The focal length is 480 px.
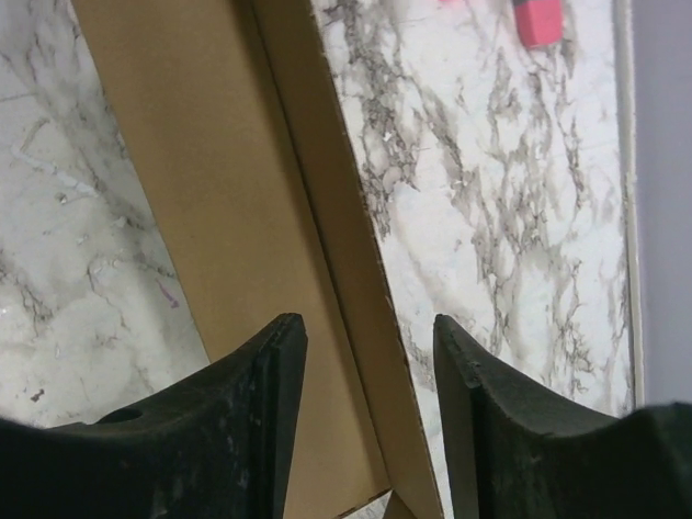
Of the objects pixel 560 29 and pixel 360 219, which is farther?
pixel 560 29

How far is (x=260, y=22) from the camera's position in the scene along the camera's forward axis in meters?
0.182

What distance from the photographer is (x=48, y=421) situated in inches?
13.78

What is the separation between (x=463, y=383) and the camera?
9.7 centimetres

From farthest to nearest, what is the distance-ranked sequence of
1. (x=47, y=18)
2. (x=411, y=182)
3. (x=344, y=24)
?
(x=411, y=182), (x=344, y=24), (x=47, y=18)

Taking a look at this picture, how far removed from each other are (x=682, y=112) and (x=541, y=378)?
13.32 inches

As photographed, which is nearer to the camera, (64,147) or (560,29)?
(64,147)

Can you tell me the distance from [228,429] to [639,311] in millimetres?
657

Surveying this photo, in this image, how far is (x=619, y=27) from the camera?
508 mm

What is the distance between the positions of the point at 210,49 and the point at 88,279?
0.227 metres

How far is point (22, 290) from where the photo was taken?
0.332 meters

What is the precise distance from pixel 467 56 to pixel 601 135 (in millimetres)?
203

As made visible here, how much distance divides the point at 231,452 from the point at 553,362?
0.537 meters

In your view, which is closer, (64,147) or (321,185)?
(321,185)

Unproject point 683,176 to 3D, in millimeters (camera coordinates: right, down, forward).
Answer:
(388, -96, 513)

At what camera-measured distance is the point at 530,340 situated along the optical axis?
0.525m

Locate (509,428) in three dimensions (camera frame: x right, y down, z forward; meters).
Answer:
(0.022, 0.023, 0.063)

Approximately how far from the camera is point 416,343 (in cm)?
46.3

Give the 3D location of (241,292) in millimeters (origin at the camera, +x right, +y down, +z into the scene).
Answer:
(-43, 14, 202)

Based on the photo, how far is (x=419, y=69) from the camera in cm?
42.0

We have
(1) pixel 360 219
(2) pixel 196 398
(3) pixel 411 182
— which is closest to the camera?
(2) pixel 196 398

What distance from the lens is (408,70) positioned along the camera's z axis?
16.40 inches
